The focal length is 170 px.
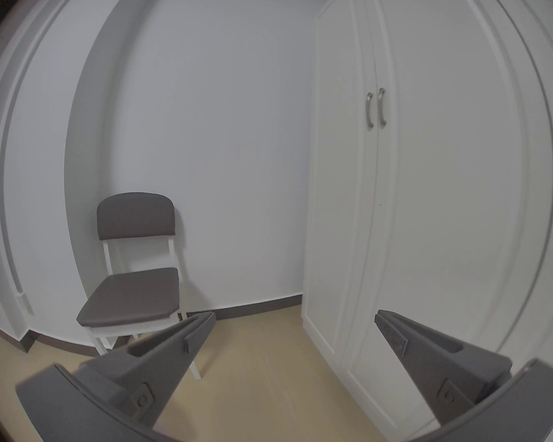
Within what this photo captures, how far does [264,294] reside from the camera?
1.07 metres

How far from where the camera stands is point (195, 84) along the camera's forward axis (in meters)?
0.72

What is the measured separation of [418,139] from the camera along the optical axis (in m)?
0.29

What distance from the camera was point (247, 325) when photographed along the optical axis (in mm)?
971

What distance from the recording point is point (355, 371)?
0.48 m

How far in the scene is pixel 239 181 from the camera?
0.90 metres

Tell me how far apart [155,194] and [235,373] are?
3.003ft

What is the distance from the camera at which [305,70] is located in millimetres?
872

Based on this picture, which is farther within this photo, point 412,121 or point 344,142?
point 344,142

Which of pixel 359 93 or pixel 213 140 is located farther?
pixel 213 140

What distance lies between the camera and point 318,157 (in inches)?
28.15

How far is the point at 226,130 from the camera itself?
824 millimetres

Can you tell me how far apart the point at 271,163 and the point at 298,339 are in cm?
99.9

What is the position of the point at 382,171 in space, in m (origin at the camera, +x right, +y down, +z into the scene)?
(0.277, -0.134, 0.399)

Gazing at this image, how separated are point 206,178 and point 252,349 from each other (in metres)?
0.92

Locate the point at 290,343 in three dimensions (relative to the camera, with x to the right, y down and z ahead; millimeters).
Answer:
(66, 676, 824)

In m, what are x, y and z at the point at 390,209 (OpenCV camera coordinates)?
(0.288, -0.032, 0.384)

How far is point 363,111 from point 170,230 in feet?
3.03

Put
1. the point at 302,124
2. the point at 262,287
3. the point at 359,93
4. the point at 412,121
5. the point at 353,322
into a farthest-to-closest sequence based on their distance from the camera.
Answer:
the point at 262,287 → the point at 302,124 → the point at 353,322 → the point at 359,93 → the point at 412,121

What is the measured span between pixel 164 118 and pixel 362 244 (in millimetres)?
1035

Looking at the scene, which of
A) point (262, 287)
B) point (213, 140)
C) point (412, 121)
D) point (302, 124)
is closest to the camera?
point (412, 121)

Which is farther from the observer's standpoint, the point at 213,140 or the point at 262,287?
the point at 262,287

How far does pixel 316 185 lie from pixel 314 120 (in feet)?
0.99
